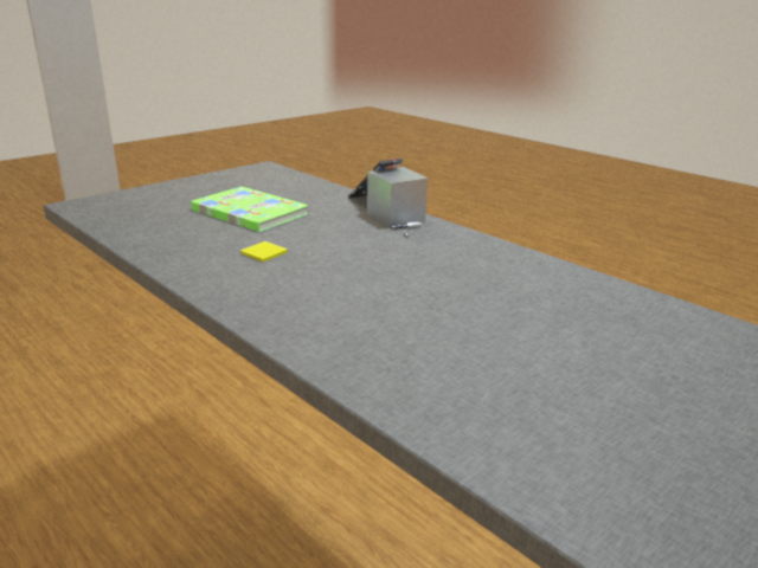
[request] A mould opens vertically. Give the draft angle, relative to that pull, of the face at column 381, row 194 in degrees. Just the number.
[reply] 0
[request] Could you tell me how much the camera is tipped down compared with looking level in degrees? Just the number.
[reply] 25
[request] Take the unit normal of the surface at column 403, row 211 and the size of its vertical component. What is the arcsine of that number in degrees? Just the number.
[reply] 0
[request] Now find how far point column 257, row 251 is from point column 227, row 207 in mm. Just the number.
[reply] 202
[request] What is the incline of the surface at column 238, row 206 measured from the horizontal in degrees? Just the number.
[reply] 0
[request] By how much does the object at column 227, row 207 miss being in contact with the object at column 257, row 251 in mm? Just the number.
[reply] 64
